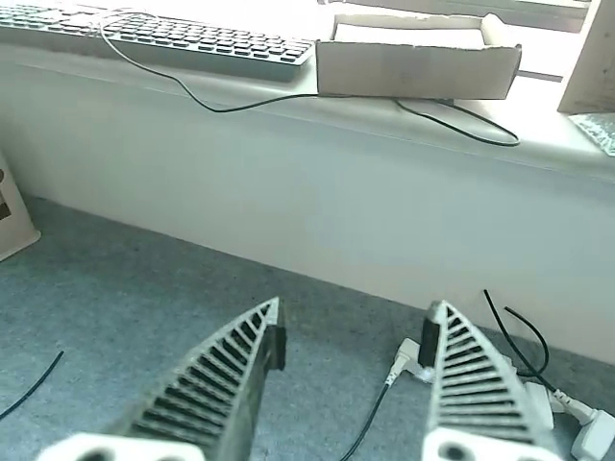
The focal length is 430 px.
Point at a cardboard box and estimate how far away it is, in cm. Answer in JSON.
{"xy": [419, 66], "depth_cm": 39.4}
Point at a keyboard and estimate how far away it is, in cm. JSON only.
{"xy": [169, 42], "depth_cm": 44.7}
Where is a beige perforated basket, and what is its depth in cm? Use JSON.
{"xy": [17, 232], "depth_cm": 61.7}
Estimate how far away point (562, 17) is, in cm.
56.5
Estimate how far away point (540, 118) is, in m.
0.411
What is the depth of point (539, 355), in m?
0.511
